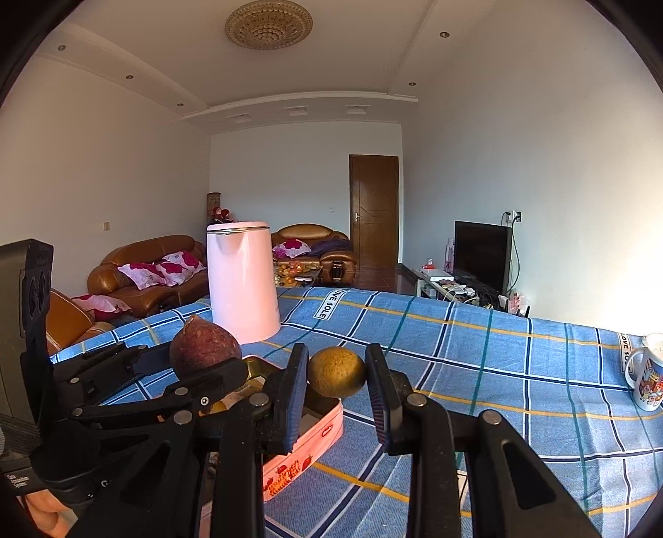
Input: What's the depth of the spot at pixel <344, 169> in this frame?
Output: Looking through the camera, the spot at pixel <344, 169> is about 409 cm away.
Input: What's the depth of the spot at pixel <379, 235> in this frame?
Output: Looking through the camera, the spot at pixel <379, 235> is about 443 cm away.
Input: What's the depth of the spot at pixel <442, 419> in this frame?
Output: Looking through the camera, the spot at pixel <442, 419> is about 7 cm away.
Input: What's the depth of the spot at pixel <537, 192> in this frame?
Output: Looking through the camera, the spot at pixel <537, 192> is about 110 cm away.
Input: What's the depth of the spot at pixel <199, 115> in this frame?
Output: Looking through the camera, the spot at pixel <199, 115> is about 296 cm away.
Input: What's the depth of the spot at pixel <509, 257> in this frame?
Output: Looking through the camera, the spot at pixel <509, 257> is about 130 cm away.
